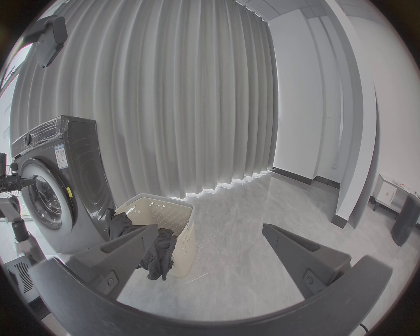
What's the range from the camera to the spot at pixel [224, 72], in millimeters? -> approx. 994 millimeters
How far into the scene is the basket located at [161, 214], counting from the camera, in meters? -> approx. 0.616 meters
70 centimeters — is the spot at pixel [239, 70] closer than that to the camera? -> no
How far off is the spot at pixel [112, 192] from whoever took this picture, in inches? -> approx. 29.5 inches
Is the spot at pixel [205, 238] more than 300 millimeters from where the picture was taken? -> yes
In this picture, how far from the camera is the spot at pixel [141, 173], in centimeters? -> approx. 91.1 centimeters
